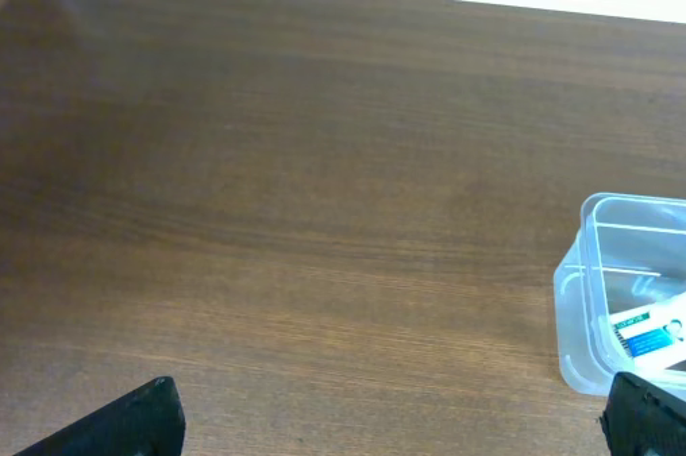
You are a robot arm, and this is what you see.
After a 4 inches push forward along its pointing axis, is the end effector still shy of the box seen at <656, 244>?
Yes.
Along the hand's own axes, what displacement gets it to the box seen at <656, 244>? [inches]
Right: 8.3 inches, down: 3.3 inches, forward: 9.8 inches.
